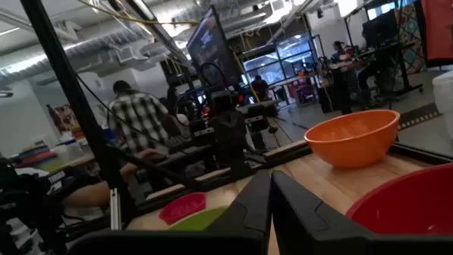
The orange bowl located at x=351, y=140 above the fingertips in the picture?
yes
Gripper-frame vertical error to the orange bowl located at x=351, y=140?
12.5 cm down
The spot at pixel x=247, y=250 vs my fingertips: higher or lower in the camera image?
lower
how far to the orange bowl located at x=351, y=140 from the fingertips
44.7 cm
